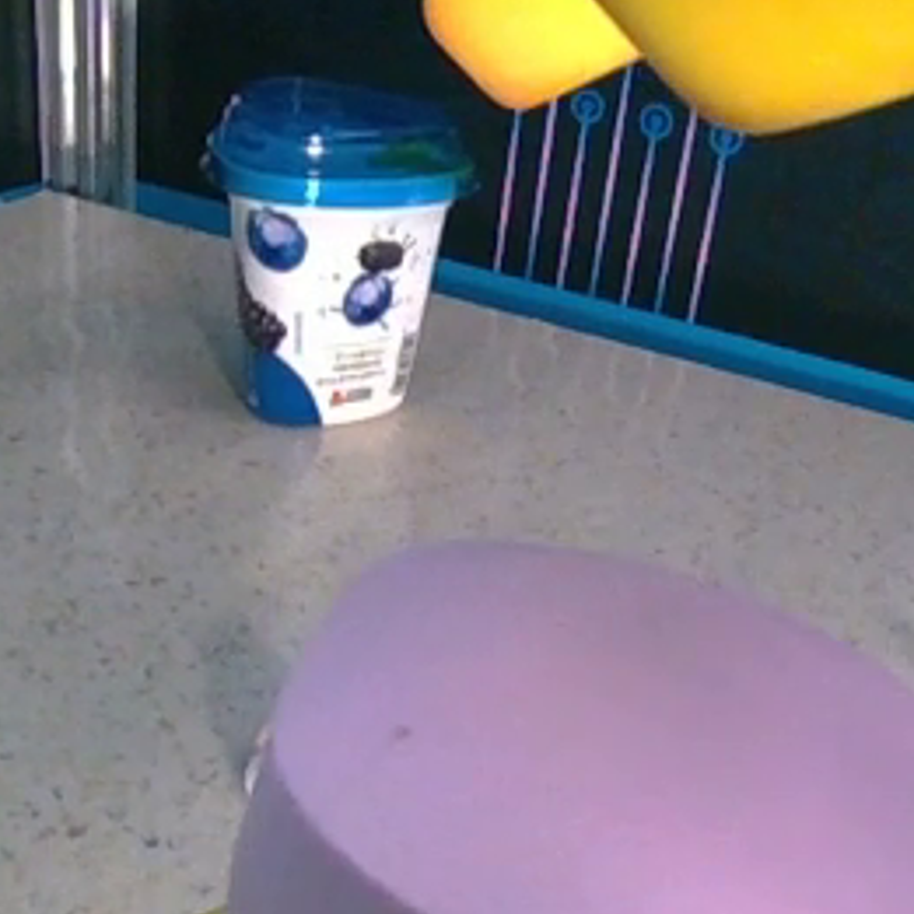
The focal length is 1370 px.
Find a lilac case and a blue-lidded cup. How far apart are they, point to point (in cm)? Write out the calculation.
Lilac case: pixel (621, 856), depth ≈ 5.7 cm
Blue-lidded cup: pixel (323, 257), depth ≈ 47.6 cm
Gap in the image plane ≈ 13.5 cm
Depth gap = 47.6 − 5.7 = 41.9 cm
Straight-line distance = √(gap in the image plane² + depth gap²) = √(13.5² + 41.9²) = 44.0 cm
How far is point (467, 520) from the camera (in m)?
0.47
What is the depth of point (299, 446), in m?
0.50
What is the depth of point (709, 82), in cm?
7.0
